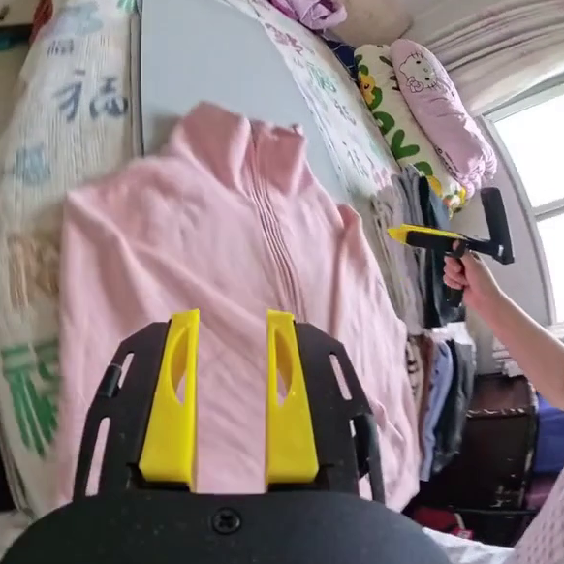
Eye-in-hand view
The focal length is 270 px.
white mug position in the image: no white mug in this image
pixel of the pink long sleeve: (220, 240)
